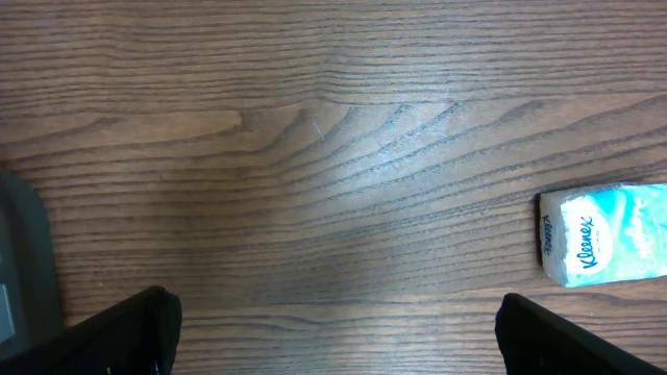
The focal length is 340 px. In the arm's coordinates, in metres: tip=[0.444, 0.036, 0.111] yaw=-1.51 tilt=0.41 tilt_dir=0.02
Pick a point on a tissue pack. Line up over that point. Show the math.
Tissue pack: at (602, 222)
Going straight down, the gripper lands at: (329, 233)
Offset right in the image ≈ 0.150 m
Offset up in the image ≈ 0.013 m
Image right, in the arm's axes = (cos(yaw), sin(yaw)) = (cos(-1.51), sin(-1.51)) = (0.061, -0.998)
Image up, in the arm's axes = (-sin(yaw), cos(yaw)) = (0.998, 0.061)
Move = offset right × image right + offset up × image up = 0.150 × (0.061, -0.998) + 0.013 × (0.998, 0.061) = (0.022, -0.149) m
Target = tip + move = (0.444, 0.036) + (0.022, -0.149) = (0.466, -0.113) m
Length of the move = √(0.022² + (-0.149)²) = 0.151 m
Lined up before moving (within 0.02 m)? 0.151 ≥ 0.02, so no
